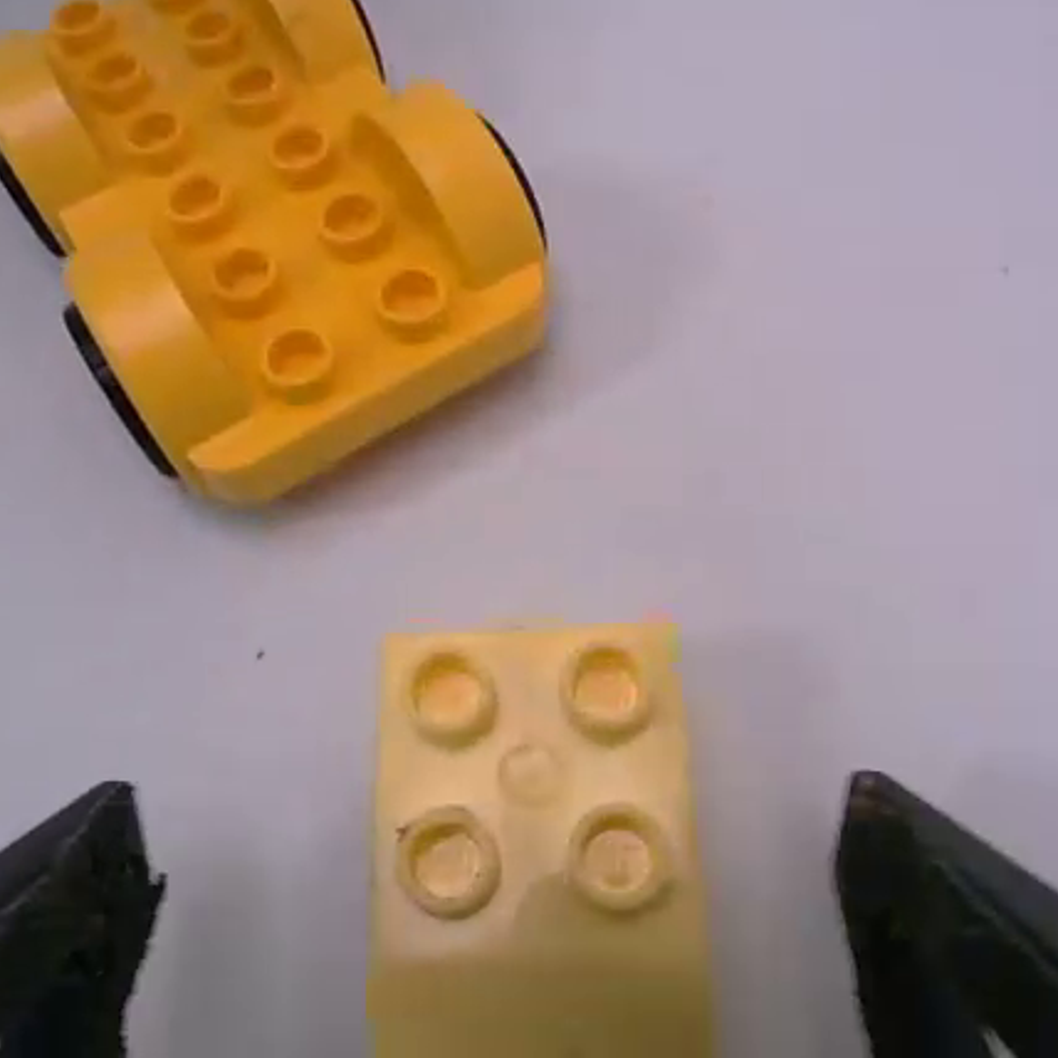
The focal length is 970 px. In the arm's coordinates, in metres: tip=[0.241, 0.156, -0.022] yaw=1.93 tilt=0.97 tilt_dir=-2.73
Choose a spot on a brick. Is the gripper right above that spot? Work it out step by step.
Brick: at (540, 839)
Spot straight below the gripper: (494, 831)
Gap right in the image ≈ 0.005 m
Gap up in the image ≈ -0.001 m
Image right, in the arm's axes = (cos(yaw), sin(yaw)) = (cos(1.93), sin(1.93)) = (-0.352, 0.936)
Image up, in the arm's axes = (-sin(yaw), cos(yaw)) = (-0.936, -0.352)
Move = gap right × image right + gap up × image up = 0.005 × (-0.352, 0.936) + (-0.001) × (-0.936, -0.352) = (-0.001, 0.005) m
Target = tip + move = (0.241, 0.156) + (-0.001, 0.005) = (0.240, 0.161) m
Distance to move = √((-0.001)² + 0.005²) = 0.005 m
Lined up (within 0.02 m)? 0.005 < 0.02, so yes
